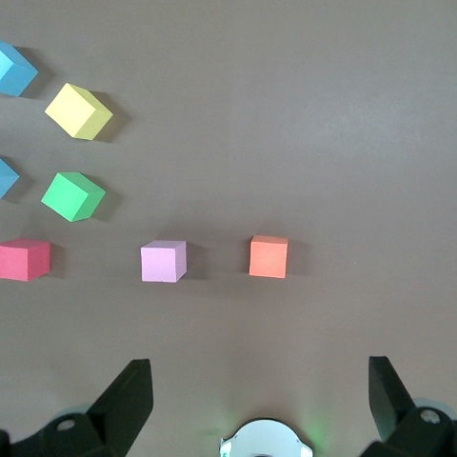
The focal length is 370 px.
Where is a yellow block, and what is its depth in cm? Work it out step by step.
Position in the image: (76, 109)
Edge pixels: (64, 130), (92, 95)
Size in the image = sqrt((92 - 64)**2 + (130 - 95)**2) = 45 px
Actual size ~ 7.4 cm
Distance from the camera = focal length * actual size / size in the image = 370 * 7.4 / 45 = 60.8 cm
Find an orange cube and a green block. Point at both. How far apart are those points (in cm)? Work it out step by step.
Orange cube: pixel (268, 249), depth ~ 62.5 cm
Green block: pixel (71, 194), depth ~ 61.6 cm
Difference in the image plane ~ 34.5 cm
Depth difference = 62.5 - 61.6 = 0.9 cm
Straight-line distance = sqrt(difference in the image plane**2 + depth difference**2) = sqrt(34.5**2 + 0.9**2) = 34.5 cm
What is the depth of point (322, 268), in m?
0.688
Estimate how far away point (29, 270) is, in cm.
64.8
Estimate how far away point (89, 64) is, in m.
0.637
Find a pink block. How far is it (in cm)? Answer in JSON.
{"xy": [21, 259], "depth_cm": 63.7}
